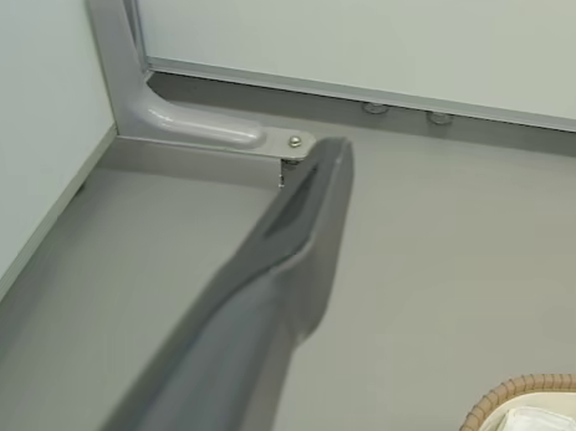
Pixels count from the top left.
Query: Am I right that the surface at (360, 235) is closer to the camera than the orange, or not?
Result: No orange visible
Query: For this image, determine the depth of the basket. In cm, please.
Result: 42.0 cm
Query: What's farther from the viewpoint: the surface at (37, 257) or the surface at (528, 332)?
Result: The surface at (37, 257)
